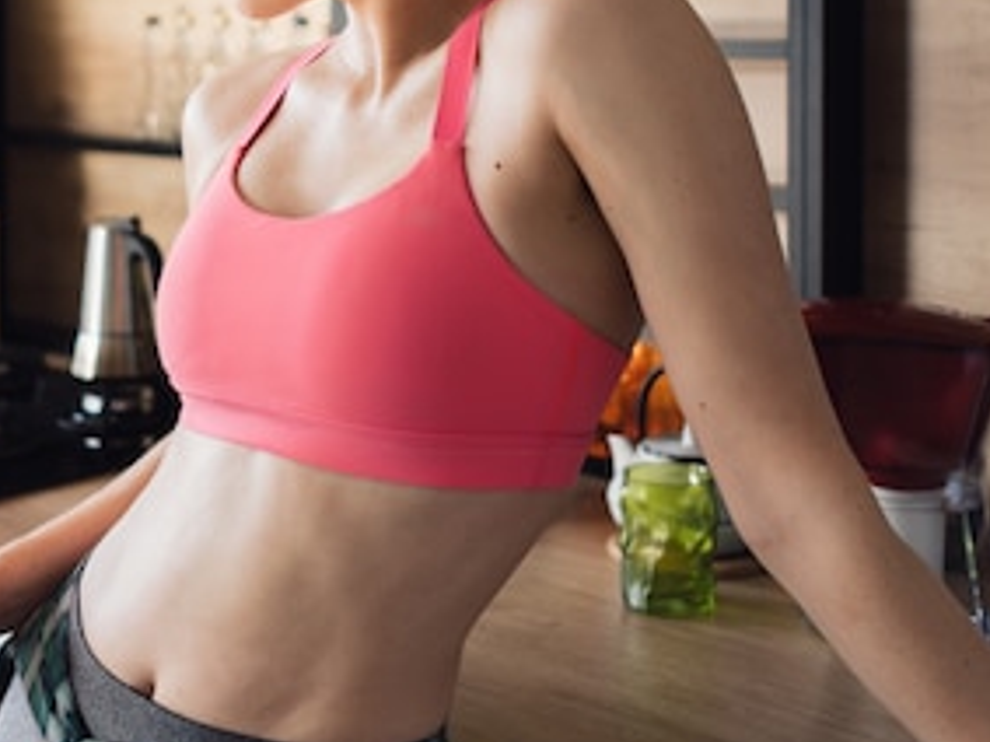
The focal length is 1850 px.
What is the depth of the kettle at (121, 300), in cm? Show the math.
Edge pixels: (120, 219), (117, 382)
True size: about 19.0 cm
Size in pixels = sqrt((120 - 117)^2 + (382 - 219)^2) = 163 px
Distance from the camera = focal length * true size / size in pixels = 1850 * 19.0 / 163 = 215.6 cm
